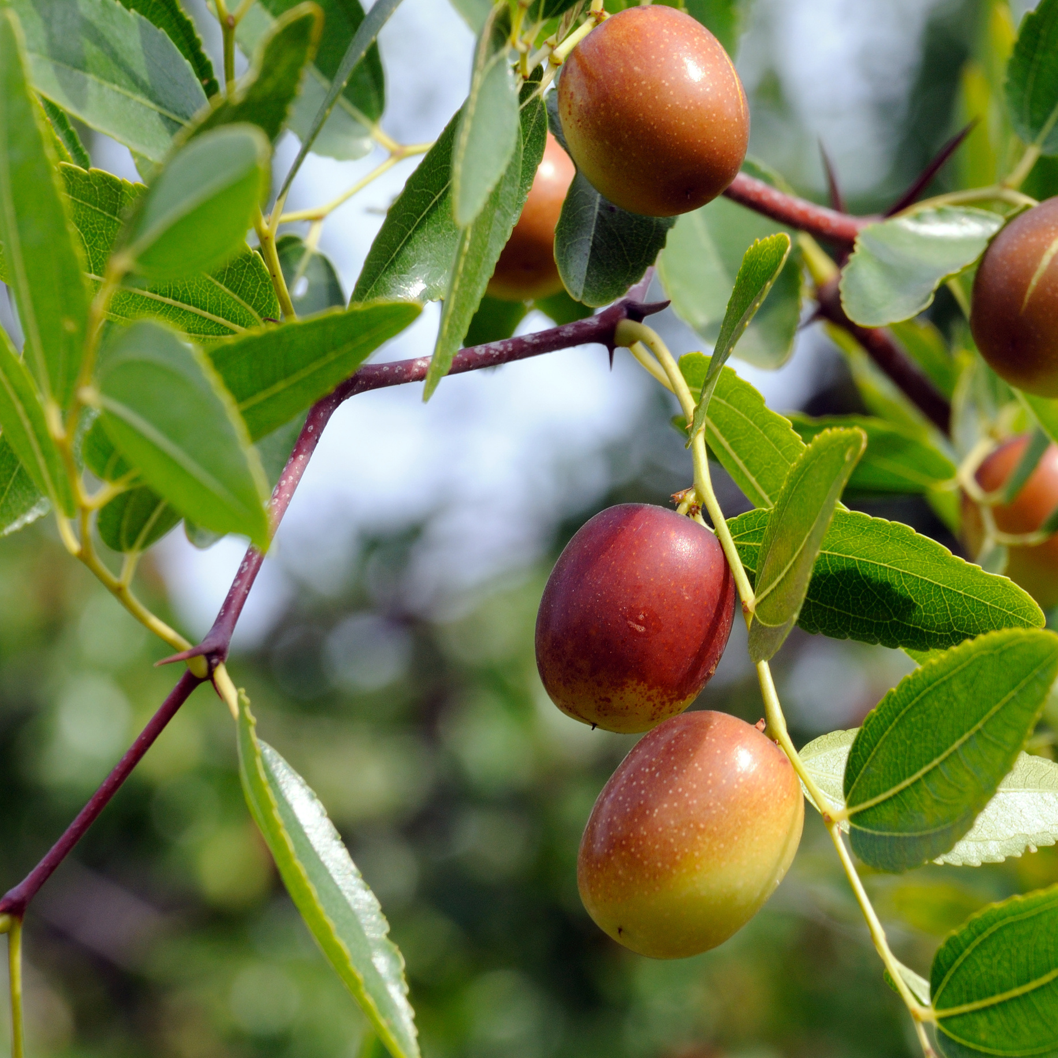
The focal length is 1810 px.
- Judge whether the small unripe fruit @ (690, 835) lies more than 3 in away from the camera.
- Yes.
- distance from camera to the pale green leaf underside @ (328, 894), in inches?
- Roughly 6.5 in.
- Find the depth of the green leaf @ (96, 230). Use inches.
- Roughly 7.3 in.
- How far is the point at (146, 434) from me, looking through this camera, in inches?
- Roughly 5.7 in.
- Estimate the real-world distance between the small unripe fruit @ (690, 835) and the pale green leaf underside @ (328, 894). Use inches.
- Roughly 1.4 in.
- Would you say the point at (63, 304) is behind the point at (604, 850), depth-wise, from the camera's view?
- No.
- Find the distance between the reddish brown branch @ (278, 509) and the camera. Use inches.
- Roughly 6.9 in.
